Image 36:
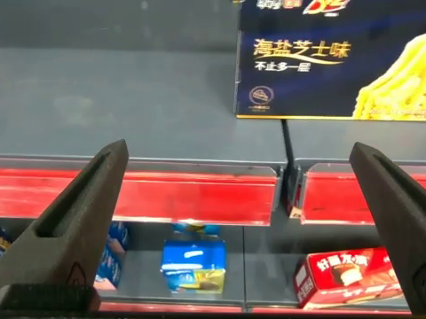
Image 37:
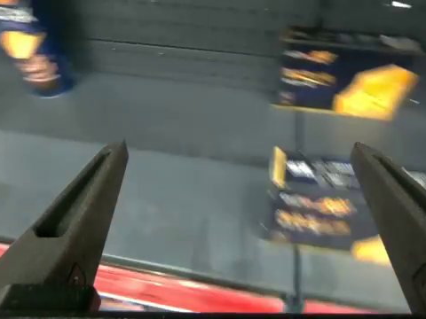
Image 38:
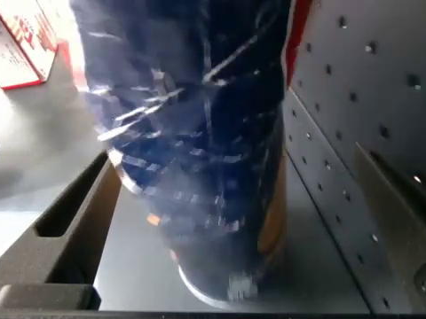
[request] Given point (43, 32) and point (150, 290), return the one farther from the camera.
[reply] Point (43, 32)
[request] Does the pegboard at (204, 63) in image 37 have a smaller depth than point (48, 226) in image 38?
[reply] No
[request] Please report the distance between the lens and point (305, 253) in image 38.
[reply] Approximately 191 mm
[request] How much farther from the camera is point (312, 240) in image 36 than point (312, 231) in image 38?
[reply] 386 mm
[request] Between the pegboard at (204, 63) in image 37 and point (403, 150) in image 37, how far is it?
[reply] Approximately 307 mm
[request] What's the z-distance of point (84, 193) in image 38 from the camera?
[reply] Approximately 96 mm
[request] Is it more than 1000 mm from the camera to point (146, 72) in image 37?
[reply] No
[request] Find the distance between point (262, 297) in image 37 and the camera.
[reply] Approximately 270 mm
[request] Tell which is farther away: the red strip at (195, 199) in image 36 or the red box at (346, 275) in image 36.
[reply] The red box
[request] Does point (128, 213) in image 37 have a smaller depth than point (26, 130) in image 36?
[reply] No
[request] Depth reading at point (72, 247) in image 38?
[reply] Approximately 78 mm
